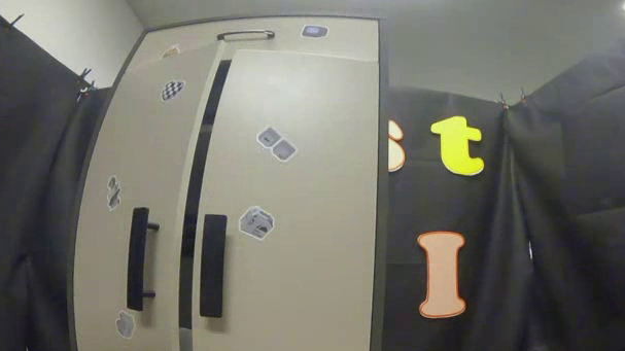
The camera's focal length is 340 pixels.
As the crow flies, the cabinet at x=305, y=280 to the point at x=473, y=40 is 1638 millimetres.
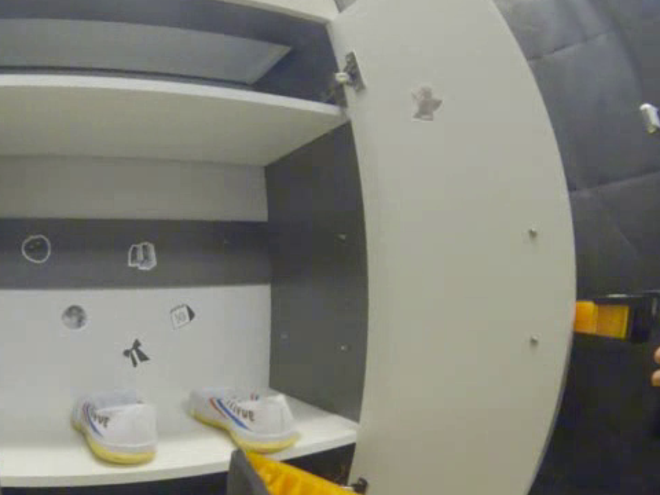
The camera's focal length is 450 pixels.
As the crow flies, the point at x=194, y=95 to the point at x=393, y=380 is 465 millimetres.
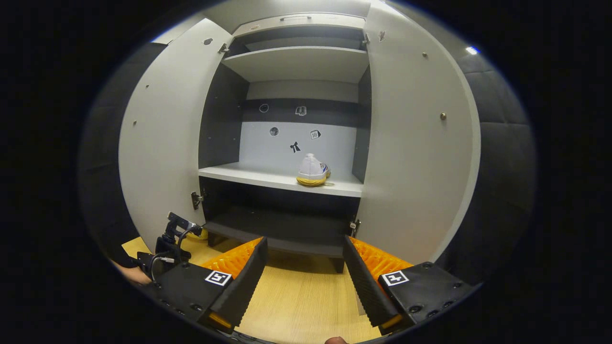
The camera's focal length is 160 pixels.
As the crow flies, the point at x=198, y=119 to the shoe cabinet at x=296, y=143 is 382 millimetres.
